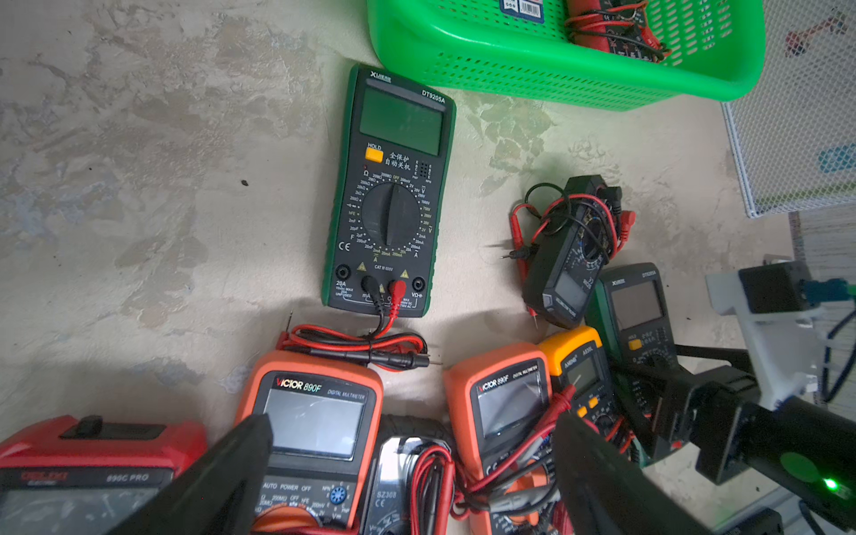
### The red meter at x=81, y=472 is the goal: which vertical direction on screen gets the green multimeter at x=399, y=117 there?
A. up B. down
B.

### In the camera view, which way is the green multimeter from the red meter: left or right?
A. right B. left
A.

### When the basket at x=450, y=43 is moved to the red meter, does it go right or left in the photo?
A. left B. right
A.

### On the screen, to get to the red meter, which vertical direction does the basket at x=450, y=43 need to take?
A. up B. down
B.

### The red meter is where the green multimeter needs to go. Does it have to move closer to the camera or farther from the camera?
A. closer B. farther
A.

